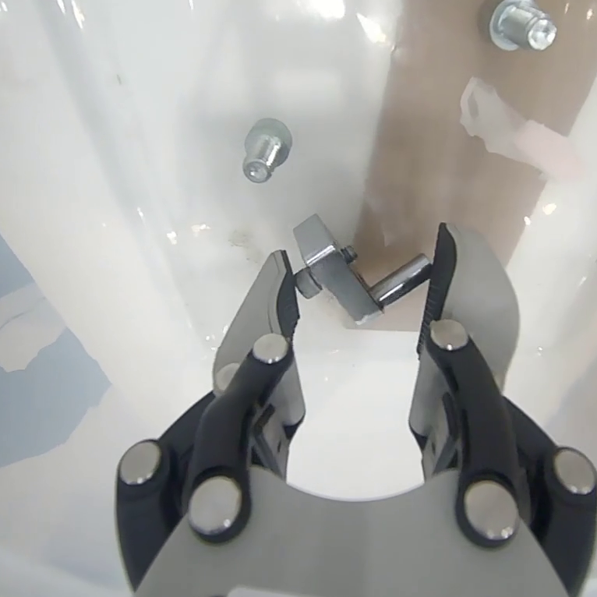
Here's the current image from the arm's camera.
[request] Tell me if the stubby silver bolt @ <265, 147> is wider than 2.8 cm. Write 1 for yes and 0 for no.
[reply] 0
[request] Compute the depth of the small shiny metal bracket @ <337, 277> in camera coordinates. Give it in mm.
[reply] 122
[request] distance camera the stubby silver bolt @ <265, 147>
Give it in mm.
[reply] 106
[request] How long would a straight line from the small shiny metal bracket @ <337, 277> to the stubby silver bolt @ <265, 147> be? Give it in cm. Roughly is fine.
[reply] 5
